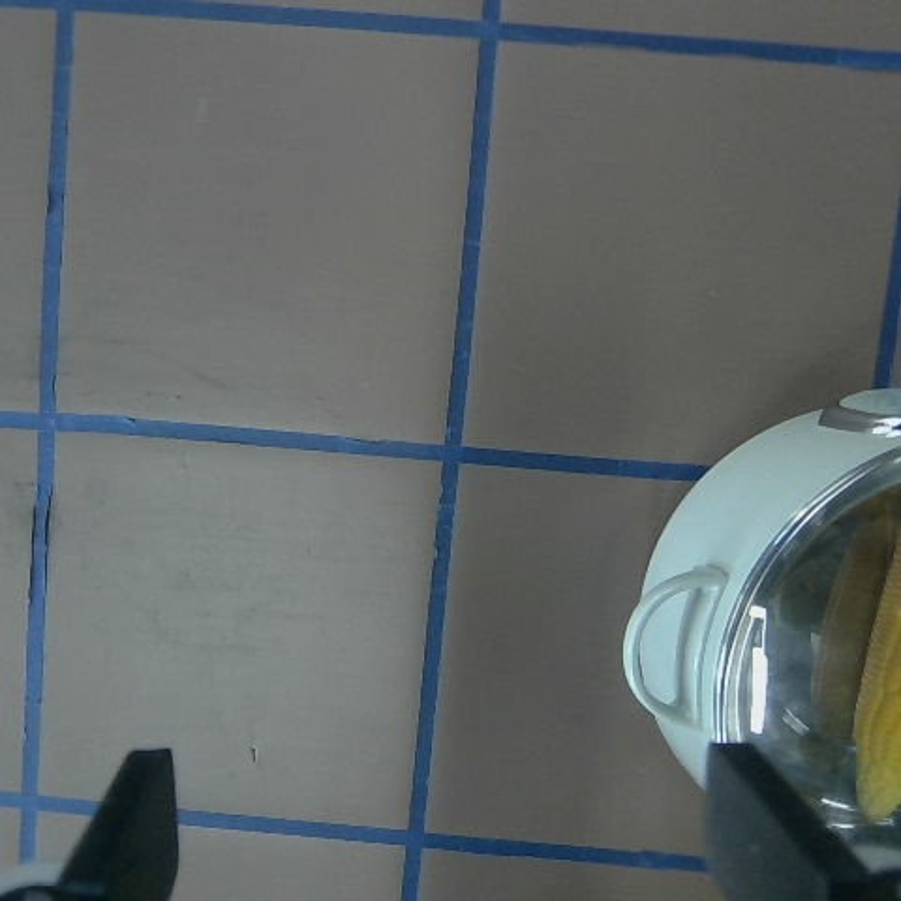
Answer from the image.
Q: The gripper must shift which way to line up with the lid near (x=851, y=601), left or right?
A: right
